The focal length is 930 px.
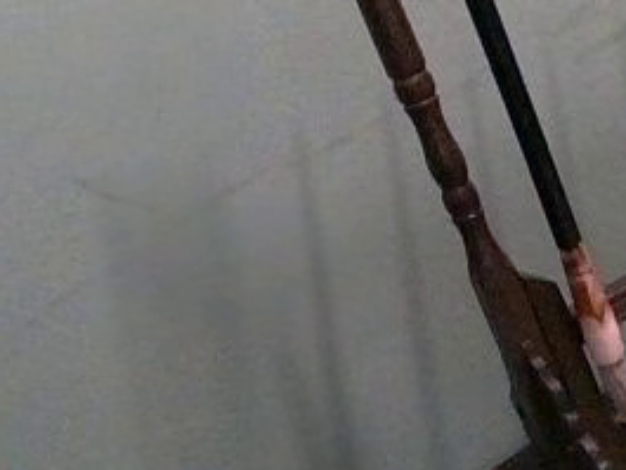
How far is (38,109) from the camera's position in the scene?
1.170ft

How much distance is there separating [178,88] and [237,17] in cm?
3.6

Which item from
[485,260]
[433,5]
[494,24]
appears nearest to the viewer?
[485,260]

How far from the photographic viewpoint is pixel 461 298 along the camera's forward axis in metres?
0.40

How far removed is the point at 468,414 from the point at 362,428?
1.83 inches

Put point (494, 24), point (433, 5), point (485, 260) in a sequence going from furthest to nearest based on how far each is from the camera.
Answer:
point (433, 5) > point (494, 24) > point (485, 260)

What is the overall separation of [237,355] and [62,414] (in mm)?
72

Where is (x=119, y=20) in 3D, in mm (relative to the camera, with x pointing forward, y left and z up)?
(355, 73, 82)

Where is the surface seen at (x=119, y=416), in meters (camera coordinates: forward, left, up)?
(0.391, 0.077, -0.072)

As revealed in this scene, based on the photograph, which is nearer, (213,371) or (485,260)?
(485,260)

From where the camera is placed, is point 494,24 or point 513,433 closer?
point 494,24

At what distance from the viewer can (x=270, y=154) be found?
384 mm

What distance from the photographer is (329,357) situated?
403 millimetres

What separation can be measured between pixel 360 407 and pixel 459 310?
0.06 meters

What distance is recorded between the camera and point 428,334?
401 millimetres

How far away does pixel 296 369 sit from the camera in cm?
40.6

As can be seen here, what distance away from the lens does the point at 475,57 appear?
391 millimetres

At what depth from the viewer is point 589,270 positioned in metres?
0.27

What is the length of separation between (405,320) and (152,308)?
0.10 m

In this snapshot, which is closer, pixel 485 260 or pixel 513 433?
pixel 485 260

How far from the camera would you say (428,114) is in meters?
0.25

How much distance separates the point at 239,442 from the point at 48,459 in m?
0.08

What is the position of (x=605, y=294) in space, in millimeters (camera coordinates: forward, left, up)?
(277, -88, -18)
